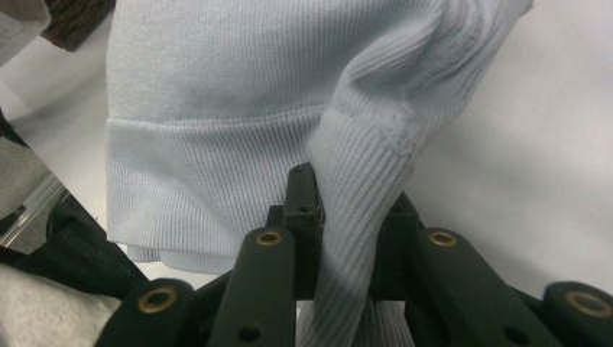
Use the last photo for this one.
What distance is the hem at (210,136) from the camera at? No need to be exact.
0.11 metres.
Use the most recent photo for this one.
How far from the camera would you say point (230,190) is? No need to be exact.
About 0.12 metres from the camera.
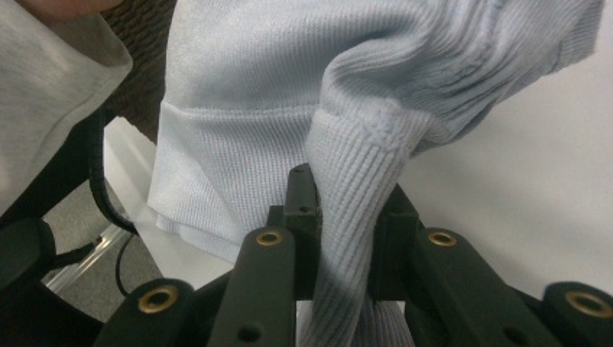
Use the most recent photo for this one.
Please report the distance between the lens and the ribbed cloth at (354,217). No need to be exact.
Depth: 0.07 metres.
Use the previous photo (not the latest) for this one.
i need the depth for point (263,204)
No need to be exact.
0.12 metres or so.
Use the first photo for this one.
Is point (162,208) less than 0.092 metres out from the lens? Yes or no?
no
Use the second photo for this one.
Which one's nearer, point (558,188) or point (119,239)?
Point (558,188), by the look of it.
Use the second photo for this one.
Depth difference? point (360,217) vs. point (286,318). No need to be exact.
0.02 metres.
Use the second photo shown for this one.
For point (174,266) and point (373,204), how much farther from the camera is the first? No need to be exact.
By about 0.23 metres.
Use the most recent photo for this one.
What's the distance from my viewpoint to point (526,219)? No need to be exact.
Somewhere near 0.20 metres.
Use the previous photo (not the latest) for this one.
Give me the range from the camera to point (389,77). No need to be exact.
Its depth is about 0.08 metres.
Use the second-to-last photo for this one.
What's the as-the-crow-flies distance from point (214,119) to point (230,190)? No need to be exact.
They're about 0.03 metres apart.
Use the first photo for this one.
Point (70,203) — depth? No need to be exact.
Roughly 0.28 metres from the viewpoint.
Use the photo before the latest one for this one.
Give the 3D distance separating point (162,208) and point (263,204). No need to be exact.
approx 0.05 metres
